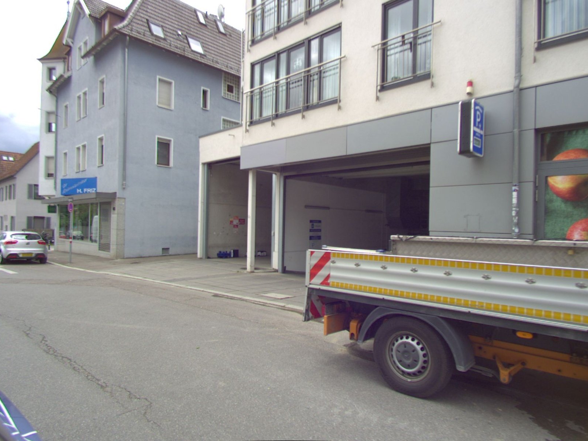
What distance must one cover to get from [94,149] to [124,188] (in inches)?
165

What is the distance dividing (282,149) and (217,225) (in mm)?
7933

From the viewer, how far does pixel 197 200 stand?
21.0 metres

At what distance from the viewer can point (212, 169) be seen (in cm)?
1800

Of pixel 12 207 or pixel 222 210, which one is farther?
pixel 12 207

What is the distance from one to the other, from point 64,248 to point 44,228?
17.0 meters

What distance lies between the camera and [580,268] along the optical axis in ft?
8.39

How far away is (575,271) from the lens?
258cm

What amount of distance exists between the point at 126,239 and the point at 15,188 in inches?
1065

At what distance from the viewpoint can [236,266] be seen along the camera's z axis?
589 inches

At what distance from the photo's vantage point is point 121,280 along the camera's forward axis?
37.5 feet

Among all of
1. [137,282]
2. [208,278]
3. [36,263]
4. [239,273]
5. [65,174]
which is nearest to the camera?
[137,282]

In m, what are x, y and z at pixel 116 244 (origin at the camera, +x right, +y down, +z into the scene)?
(-8.65, 1.16, 17.76)

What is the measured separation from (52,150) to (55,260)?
35.8 feet

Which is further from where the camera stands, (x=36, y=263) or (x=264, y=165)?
(x=36, y=263)

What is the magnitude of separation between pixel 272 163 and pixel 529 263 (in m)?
9.61

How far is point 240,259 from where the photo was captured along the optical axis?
18.7 metres

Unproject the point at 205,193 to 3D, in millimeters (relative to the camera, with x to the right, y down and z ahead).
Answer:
(-4312, -1256, 17711)

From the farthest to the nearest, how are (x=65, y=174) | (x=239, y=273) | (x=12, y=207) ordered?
1. (x=12, y=207)
2. (x=65, y=174)
3. (x=239, y=273)

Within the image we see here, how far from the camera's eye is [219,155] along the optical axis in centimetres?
1666

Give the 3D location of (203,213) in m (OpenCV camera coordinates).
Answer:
(-4.39, -0.32, 17.68)

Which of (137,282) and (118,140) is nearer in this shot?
(137,282)

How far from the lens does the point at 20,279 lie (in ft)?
37.1
